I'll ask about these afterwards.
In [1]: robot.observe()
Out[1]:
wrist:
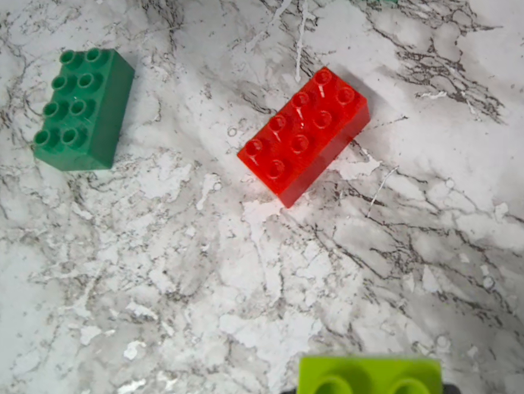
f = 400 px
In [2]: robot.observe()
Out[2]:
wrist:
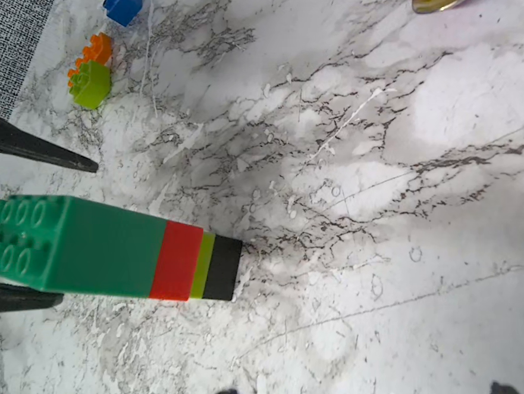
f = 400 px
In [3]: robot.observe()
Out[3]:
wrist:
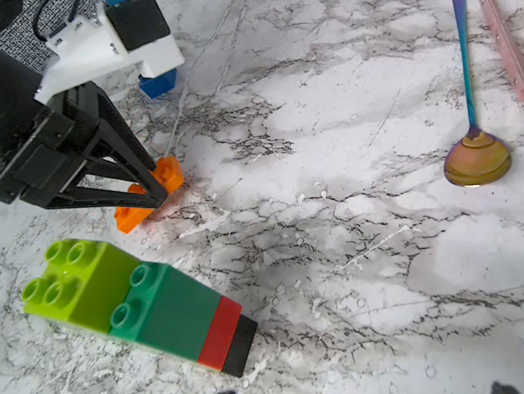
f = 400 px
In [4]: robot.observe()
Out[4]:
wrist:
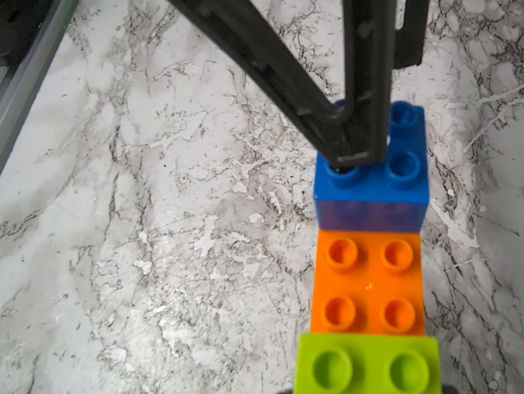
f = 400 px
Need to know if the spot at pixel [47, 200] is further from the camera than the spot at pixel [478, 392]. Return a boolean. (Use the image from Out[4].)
true

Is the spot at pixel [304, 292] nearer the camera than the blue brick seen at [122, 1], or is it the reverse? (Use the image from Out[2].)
the spot at pixel [304, 292]

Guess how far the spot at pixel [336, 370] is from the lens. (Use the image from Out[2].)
0.173 metres

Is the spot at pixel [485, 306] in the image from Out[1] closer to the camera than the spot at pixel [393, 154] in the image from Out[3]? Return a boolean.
true

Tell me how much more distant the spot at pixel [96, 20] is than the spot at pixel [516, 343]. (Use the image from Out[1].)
0.155 metres

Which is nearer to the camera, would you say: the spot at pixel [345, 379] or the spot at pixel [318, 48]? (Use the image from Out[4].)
the spot at pixel [345, 379]

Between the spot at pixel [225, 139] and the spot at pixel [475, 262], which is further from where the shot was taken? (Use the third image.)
the spot at pixel [225, 139]

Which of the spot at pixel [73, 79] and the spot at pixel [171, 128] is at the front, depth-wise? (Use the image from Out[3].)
the spot at pixel [73, 79]

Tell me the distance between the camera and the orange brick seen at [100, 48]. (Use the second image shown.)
0.480 metres

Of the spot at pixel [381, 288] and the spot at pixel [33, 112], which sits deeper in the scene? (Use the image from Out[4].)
the spot at pixel [33, 112]

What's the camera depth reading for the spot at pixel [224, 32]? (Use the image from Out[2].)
0.320 metres

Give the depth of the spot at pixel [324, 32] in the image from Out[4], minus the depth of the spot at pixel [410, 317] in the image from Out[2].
0.197 metres

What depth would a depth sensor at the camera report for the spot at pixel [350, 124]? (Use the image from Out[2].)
0.202 metres

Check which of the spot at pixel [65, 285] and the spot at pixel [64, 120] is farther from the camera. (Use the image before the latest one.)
the spot at pixel [64, 120]

